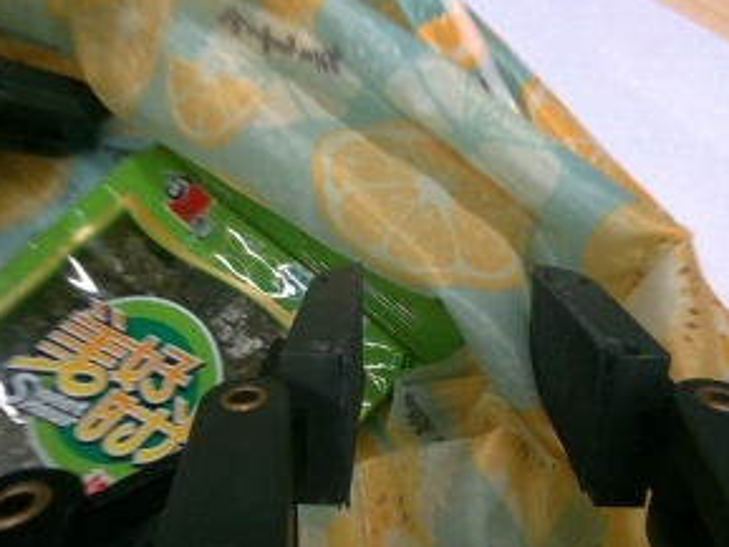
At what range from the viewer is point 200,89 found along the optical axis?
0.141 m

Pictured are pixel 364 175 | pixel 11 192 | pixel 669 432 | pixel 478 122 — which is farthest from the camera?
pixel 11 192

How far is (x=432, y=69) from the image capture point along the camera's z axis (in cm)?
10.6

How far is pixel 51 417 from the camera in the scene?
0.480 feet

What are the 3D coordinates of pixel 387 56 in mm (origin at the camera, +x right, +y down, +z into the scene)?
(5, -45, 113)

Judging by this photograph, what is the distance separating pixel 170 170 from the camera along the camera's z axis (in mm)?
167

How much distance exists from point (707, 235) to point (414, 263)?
12.2cm

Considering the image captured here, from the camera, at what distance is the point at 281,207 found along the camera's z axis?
13.8 cm

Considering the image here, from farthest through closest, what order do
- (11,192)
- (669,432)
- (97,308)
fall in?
(11,192), (97,308), (669,432)

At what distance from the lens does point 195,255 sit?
0.528 ft

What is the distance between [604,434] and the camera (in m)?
0.072

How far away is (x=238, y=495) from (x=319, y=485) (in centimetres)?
2.5

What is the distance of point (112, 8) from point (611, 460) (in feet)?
0.523

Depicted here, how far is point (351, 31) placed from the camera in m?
0.121

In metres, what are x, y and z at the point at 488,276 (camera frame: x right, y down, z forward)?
(0.024, 0.000, 0.105)

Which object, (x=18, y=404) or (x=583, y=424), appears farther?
(x=18, y=404)

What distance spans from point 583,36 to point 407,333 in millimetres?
157

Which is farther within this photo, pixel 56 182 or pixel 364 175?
pixel 56 182

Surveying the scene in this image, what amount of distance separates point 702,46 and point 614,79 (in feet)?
0.146

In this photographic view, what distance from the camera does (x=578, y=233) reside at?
95 mm

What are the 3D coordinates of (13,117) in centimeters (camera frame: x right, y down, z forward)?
(-10.3, -4.6, 16.7)

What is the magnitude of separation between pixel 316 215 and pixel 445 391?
0.173ft
